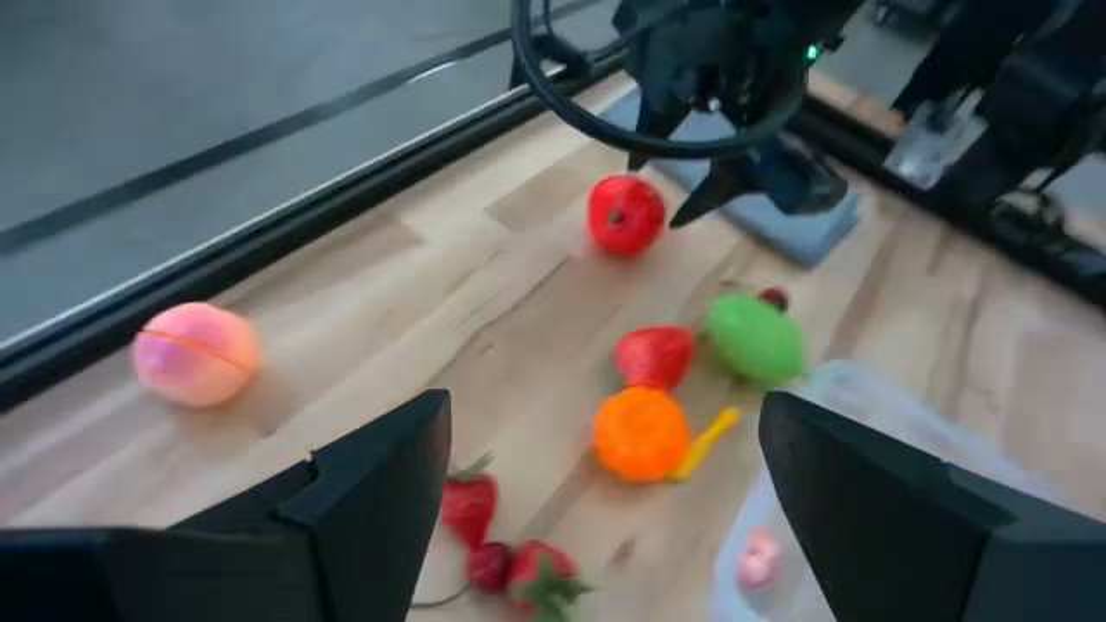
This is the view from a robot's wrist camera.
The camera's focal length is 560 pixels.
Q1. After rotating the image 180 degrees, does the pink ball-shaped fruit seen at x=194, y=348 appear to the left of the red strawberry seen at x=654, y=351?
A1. No.

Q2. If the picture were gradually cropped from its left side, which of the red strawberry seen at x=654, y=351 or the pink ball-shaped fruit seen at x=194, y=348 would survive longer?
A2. The red strawberry.

